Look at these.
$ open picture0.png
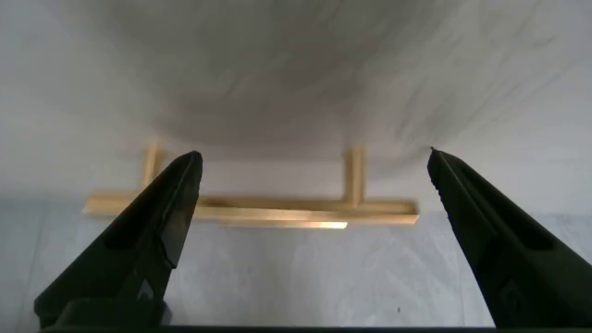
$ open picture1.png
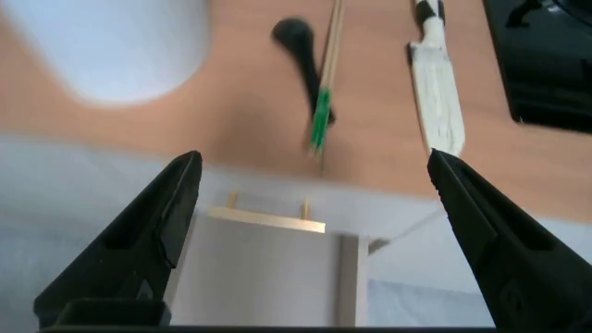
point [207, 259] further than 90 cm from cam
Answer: No.
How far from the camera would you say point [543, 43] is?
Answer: 31.7 cm.
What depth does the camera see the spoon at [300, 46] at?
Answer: 27.9 cm.
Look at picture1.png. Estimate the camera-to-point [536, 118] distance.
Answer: 26.9 cm.
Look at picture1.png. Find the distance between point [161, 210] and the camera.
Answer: 8.9 cm.
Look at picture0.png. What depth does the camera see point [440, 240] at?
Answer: 49.3 cm.
